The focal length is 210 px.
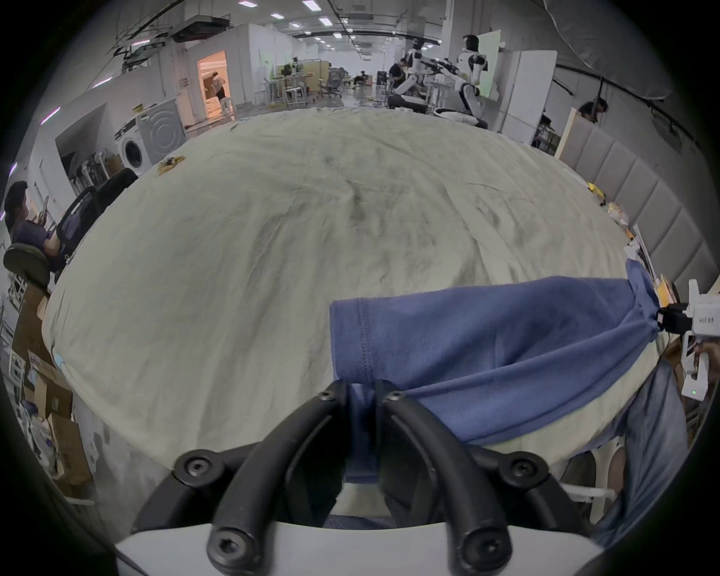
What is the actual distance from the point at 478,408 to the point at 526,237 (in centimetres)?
24.2

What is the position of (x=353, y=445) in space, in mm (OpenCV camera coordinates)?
(-3, 74, 84)

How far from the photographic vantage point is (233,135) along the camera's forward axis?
1.592 ft

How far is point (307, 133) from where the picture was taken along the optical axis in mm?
419

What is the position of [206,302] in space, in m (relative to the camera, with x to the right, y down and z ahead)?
(-0.130, 0.011, 0.150)

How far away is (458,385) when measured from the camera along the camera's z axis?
0.351 ft

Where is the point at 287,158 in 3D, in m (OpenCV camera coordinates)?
(-0.127, -0.228, 0.316)

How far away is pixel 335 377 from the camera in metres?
0.115

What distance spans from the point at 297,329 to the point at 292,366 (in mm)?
27

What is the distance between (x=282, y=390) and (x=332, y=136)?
1.620 ft

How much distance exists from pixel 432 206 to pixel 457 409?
21.7 centimetres

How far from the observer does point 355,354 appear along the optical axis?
117mm

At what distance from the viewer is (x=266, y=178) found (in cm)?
27.2

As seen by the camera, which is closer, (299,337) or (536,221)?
(299,337)

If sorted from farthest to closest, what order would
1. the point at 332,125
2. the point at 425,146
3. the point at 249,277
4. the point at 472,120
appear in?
the point at 472,120, the point at 332,125, the point at 425,146, the point at 249,277

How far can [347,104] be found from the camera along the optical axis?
134.75 inches

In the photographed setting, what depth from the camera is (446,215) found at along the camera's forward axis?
227mm

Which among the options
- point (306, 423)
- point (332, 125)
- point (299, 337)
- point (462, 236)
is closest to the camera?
point (306, 423)

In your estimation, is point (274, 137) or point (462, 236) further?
point (274, 137)

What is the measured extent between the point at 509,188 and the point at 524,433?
15.73 inches

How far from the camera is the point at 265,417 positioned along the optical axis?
0.347ft

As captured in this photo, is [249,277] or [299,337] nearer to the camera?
[299,337]

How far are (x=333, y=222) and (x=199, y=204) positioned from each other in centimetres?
21.9
